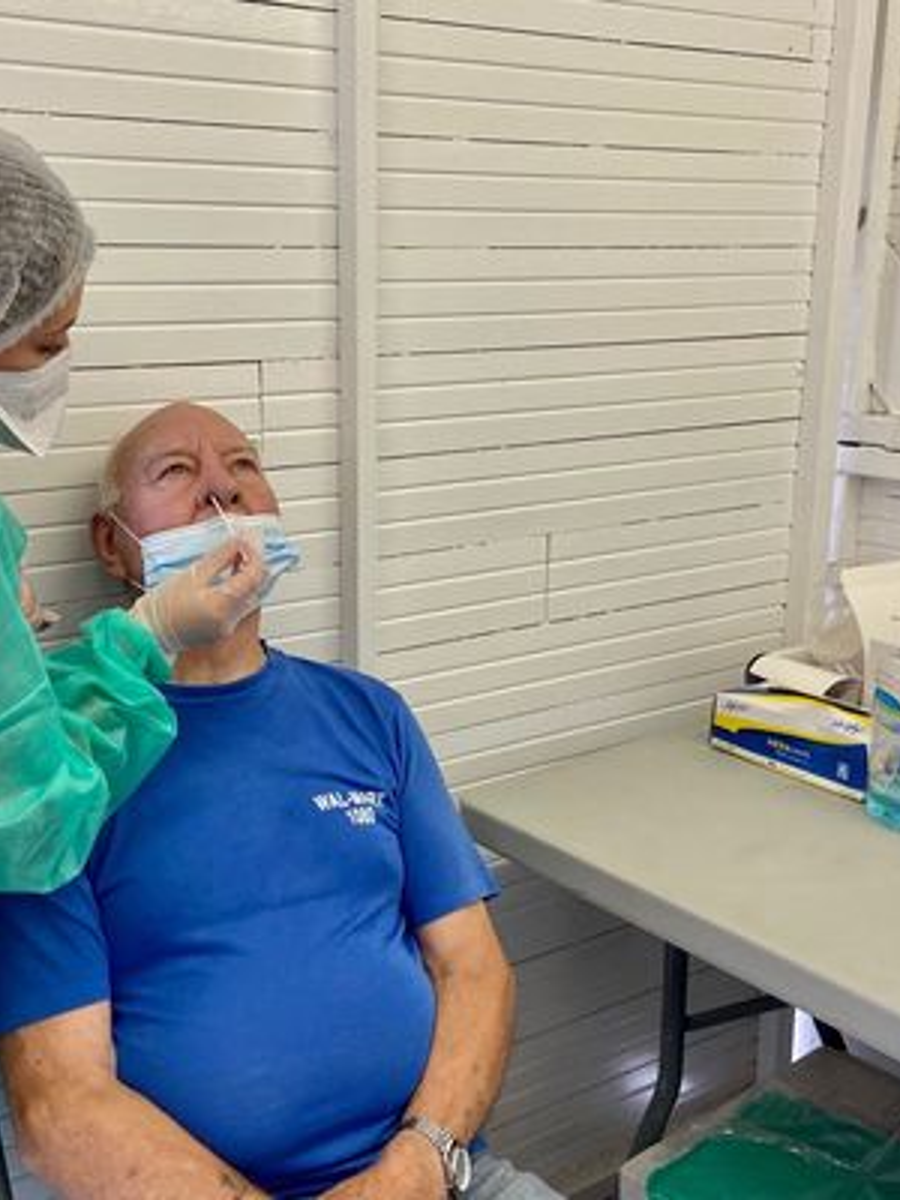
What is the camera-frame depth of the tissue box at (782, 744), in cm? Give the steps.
Opposite edges: (710, 707), (867, 758)
Physical size across the line of sight ≈ 23.8 cm
Apparent size = √((867 - 710)² + (758 - 707)²) = 165 px
Focal length ≈ 1320 px
Depth = focal length × physical size / apparent size = 1320 × 23.8 / 165 = 190.4 cm
